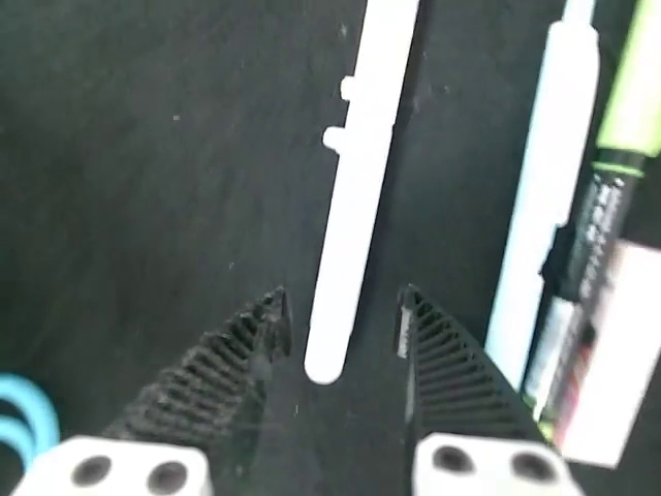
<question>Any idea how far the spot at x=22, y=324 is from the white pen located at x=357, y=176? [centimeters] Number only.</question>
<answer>11.9</answer>
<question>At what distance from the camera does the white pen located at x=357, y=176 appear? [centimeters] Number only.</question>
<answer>13.3</answer>
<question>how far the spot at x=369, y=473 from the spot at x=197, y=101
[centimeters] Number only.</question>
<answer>13.1</answer>
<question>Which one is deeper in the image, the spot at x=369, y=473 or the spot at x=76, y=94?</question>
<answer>spot at x=369, y=473</answer>
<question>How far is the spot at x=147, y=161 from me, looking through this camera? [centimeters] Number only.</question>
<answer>13.8</answer>
